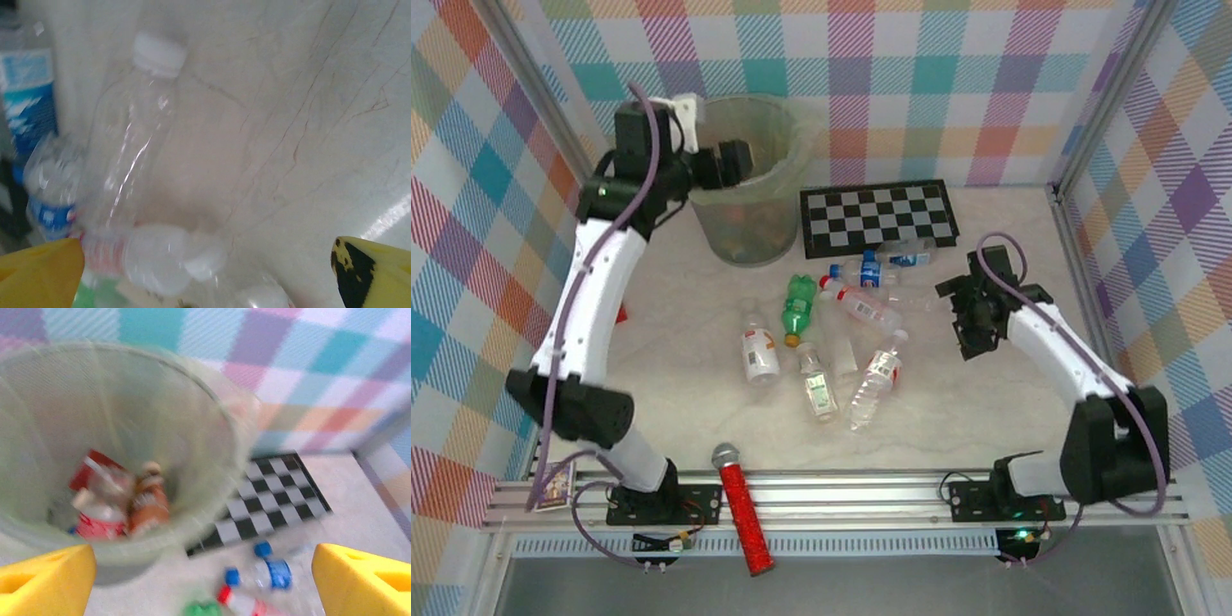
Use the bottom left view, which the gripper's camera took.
**From the wrist camera view, how far is the bin located at (239, 439) from the fingertips?**
It measures 19.8 centimetres.

